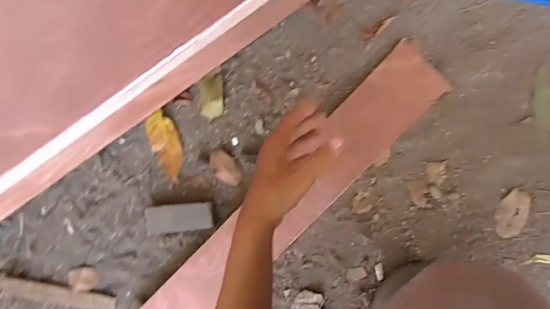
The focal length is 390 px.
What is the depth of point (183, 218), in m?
0.610
